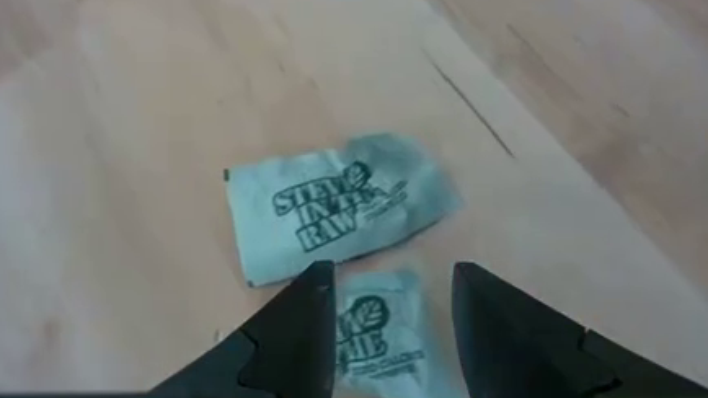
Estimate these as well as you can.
How long is the pale green-and-white packet @ (330, 204) at its longest point? Answer in inches. Roughly is fine.
Answer:
2
